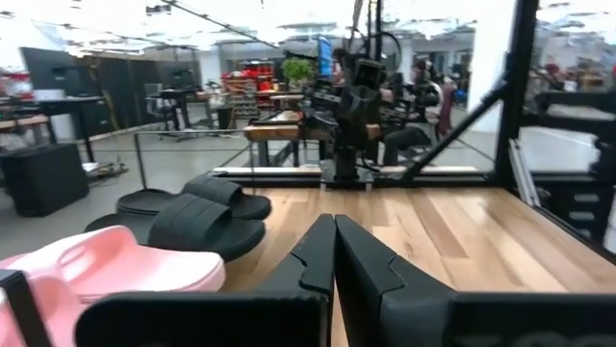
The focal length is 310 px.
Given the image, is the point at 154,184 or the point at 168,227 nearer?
the point at 168,227

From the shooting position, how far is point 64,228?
252.0 cm

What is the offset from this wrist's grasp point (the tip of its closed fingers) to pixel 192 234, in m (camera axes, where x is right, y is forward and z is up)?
(-0.150, 0.258, -0.050)

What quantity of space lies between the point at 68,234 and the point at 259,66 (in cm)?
368.0

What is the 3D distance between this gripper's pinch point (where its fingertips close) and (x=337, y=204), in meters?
0.564

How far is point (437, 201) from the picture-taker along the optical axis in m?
0.660

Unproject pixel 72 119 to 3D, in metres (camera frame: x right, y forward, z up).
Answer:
(-2.886, 3.752, 0.693)

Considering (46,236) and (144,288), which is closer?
(144,288)

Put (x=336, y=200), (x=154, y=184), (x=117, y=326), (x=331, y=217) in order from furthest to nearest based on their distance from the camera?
(x=154, y=184)
(x=336, y=200)
(x=331, y=217)
(x=117, y=326)

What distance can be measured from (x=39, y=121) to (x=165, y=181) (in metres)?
1.273

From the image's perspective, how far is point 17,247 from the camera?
2.251 metres

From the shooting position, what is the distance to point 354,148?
742 mm

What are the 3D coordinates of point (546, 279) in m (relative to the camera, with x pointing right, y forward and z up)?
(0.308, 0.402, -0.134)

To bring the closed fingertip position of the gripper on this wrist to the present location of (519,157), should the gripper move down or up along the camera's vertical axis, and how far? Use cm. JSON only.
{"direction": "up", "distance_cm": 5.9}

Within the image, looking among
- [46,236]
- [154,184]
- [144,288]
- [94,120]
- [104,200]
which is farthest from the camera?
[94,120]

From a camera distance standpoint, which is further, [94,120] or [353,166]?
[94,120]

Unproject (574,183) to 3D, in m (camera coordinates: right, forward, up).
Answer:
(0.602, 0.703, -0.017)

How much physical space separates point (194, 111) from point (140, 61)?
1144mm

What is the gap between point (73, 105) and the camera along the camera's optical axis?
3.430m

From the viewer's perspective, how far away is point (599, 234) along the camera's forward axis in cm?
71.6

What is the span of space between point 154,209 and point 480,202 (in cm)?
61.6

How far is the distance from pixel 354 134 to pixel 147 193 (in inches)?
17.61

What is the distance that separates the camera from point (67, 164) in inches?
116.50

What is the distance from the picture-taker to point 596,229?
0.714 m

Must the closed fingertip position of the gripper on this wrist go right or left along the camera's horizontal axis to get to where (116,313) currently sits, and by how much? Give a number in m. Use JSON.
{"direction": "left", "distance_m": 0.032}

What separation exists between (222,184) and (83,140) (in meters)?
4.400

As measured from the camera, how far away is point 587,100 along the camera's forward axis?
72.2 cm
